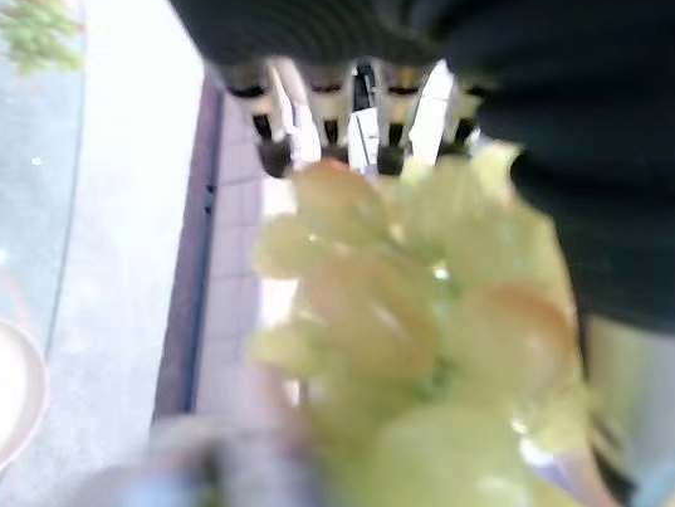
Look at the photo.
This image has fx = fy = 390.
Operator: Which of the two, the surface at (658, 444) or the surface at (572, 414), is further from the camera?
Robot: That would be the surface at (572, 414).
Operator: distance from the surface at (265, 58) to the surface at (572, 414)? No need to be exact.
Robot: Estimated: 100 mm.
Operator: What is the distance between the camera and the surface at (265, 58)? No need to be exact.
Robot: Roughly 78 mm.
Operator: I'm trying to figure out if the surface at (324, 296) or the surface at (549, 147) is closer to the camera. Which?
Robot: The surface at (549, 147) is nearer.
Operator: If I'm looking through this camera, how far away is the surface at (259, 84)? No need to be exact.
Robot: 116 mm or so.
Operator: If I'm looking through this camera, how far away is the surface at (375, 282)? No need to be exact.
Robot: Looks like 103 mm.
